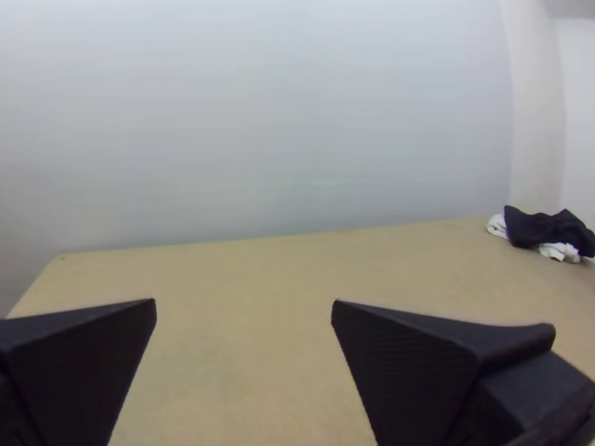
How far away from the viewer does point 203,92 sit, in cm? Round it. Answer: 50
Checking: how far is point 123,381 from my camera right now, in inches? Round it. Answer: 3
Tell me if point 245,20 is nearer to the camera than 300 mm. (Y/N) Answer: N.
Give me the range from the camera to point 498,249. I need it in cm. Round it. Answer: 52
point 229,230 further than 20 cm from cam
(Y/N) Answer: Y.
